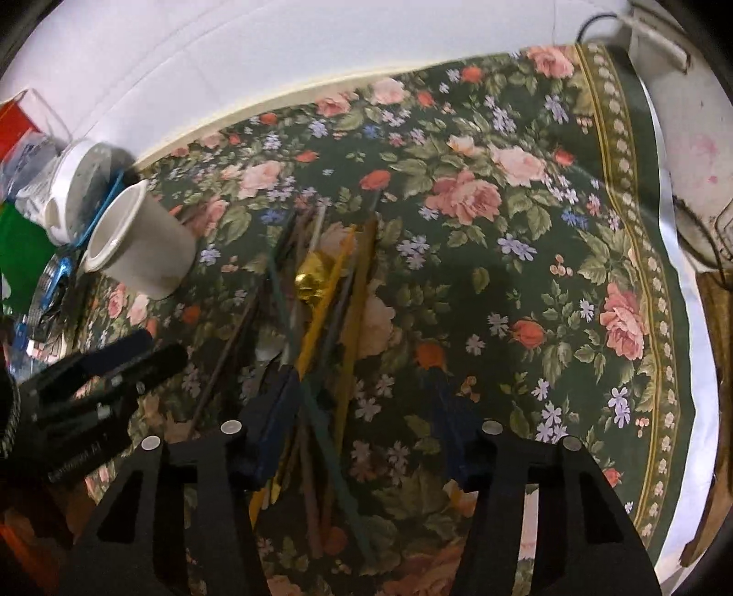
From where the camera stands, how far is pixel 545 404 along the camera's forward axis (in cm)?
13.4

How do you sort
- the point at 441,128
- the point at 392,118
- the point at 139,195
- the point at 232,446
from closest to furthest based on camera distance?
the point at 232,446 < the point at 139,195 < the point at 441,128 < the point at 392,118

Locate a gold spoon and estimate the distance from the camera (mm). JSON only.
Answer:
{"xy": [312, 280], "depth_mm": 187}

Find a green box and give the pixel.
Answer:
(19, 257)

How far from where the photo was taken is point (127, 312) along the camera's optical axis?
257mm

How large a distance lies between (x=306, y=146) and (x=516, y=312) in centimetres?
26.6

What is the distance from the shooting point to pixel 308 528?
0.458ft

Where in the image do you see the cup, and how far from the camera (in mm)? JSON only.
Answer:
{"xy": [142, 243], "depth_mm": 187}

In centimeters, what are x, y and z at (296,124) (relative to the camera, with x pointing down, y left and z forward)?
(-22.0, 7.6, 29.3)

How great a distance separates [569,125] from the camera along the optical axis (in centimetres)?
16.6

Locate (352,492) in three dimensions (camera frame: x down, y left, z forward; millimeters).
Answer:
(115, 3, 144)

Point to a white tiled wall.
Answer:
(229,60)

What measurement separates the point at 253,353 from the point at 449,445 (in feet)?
0.523

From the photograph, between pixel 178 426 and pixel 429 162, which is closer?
pixel 178 426

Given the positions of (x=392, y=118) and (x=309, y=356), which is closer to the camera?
(x=309, y=356)

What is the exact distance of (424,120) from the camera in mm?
250

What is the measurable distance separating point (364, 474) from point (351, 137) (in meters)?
0.302

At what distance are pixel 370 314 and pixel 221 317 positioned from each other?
0.127 m

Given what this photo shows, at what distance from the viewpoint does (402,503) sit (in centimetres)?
13.3

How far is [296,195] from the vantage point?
0.810 feet

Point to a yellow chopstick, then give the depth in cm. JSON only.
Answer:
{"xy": [348, 349], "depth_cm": 17.7}

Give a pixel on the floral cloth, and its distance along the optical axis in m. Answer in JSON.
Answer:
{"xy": [504, 229], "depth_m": 0.182}

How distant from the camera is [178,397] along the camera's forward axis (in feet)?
0.648
